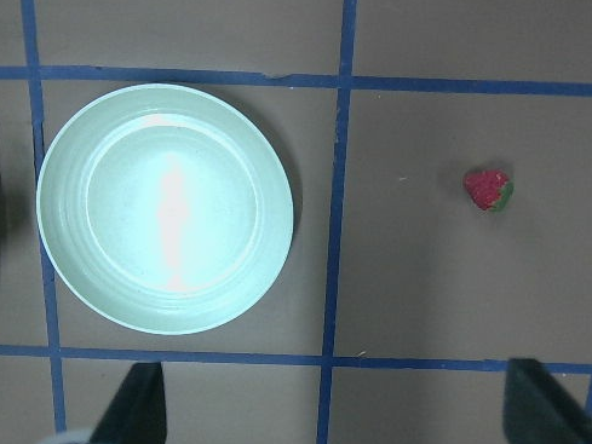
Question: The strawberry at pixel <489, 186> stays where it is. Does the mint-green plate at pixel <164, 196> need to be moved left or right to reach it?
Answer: Right.

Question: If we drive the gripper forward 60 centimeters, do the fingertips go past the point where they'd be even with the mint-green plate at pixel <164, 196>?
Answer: Yes.

